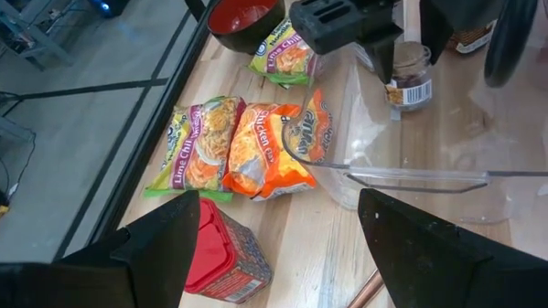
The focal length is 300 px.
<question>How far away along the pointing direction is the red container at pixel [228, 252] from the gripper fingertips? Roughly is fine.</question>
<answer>3 inches forward.</answer>
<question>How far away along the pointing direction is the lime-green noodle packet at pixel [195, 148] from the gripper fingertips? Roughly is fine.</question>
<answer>9 inches forward.</answer>
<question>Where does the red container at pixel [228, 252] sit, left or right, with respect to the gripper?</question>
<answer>Left!</answer>
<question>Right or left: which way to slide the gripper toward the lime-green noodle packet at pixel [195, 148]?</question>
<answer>Left, judging by the image.</answer>
